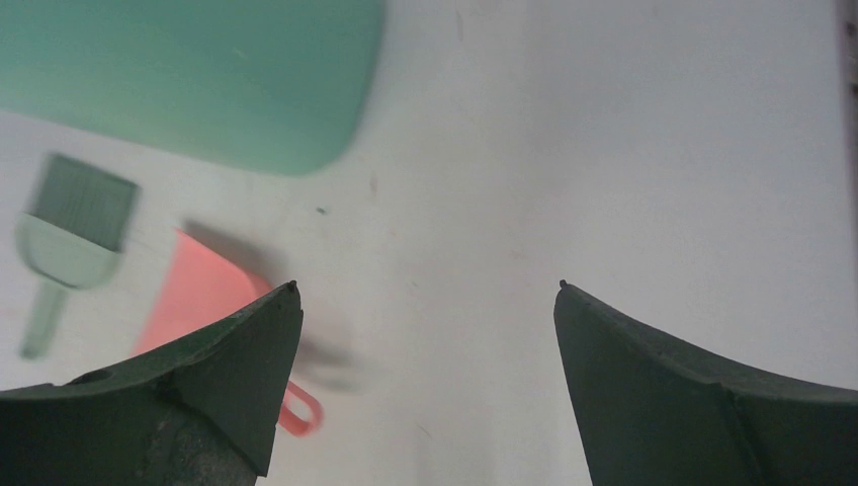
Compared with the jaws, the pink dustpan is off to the left.
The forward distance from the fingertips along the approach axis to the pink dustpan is 13.0 cm.
